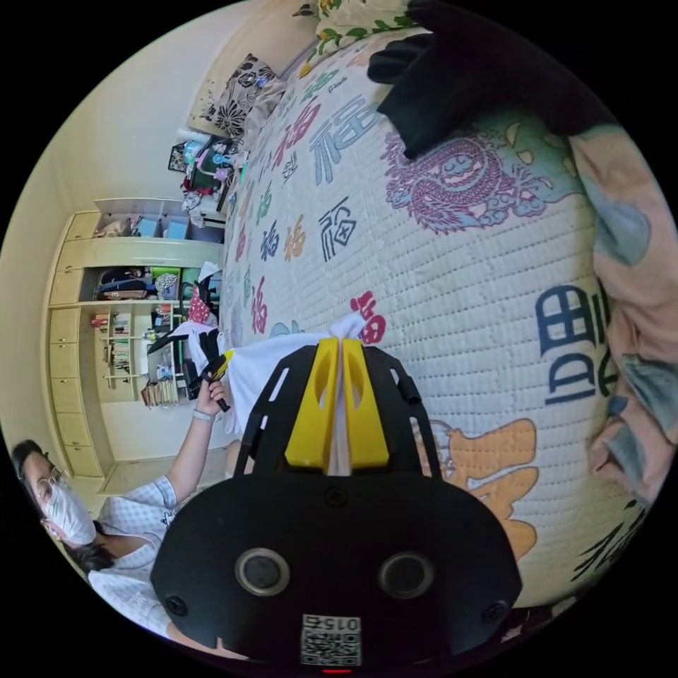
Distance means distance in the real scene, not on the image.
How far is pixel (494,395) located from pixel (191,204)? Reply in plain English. Best guess: 2.50 metres.
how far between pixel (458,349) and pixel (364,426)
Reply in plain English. Looks like 0.09 metres.
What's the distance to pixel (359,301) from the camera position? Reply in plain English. Roughly 0.19 metres from the viewpoint.
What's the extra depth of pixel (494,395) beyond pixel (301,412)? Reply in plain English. Depth difference is 0.03 metres.
